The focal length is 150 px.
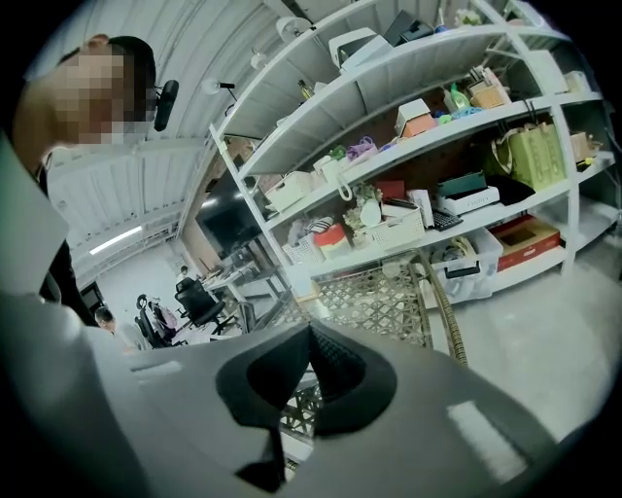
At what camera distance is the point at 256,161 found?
814mm

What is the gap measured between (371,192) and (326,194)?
0.955 feet

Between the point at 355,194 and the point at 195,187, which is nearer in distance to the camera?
the point at 355,194

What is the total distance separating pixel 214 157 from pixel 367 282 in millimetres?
2575

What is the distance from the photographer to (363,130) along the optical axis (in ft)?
3.10

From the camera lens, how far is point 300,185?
2.462ft

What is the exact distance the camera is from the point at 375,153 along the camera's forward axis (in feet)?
2.09

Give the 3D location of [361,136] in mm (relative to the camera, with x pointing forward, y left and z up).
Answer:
(978, -402, 896)

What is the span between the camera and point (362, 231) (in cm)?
83.6

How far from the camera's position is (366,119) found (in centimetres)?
86.4

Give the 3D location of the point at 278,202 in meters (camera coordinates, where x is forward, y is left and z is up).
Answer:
(0.835, 0.191, 0.269)

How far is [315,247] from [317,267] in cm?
13.8

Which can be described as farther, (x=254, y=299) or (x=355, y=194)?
(x=254, y=299)

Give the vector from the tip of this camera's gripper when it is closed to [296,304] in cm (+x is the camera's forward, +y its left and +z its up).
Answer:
(44.8, 4.8, -16.9)

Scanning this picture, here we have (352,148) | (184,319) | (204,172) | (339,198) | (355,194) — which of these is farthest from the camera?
(184,319)

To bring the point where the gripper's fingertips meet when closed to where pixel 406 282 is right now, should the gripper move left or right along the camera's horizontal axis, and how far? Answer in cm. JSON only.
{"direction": "right", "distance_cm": 28.6}

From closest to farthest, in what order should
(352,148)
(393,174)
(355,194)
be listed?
(352,148), (355,194), (393,174)

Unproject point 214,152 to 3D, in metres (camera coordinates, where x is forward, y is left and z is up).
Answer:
(1.674, 1.395, 1.393)

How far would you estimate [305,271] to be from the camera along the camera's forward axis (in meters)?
0.54

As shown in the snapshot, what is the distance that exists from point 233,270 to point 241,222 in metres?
0.95

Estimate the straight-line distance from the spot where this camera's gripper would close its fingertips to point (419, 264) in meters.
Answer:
0.47

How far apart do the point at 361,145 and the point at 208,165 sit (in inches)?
94.12

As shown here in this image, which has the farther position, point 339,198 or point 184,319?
point 184,319

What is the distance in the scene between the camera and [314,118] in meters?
0.67

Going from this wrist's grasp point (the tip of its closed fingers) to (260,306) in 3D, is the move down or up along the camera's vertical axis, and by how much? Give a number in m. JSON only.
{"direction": "down", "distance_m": 0.930}

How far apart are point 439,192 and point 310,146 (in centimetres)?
95.9

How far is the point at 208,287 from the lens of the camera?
2146 millimetres
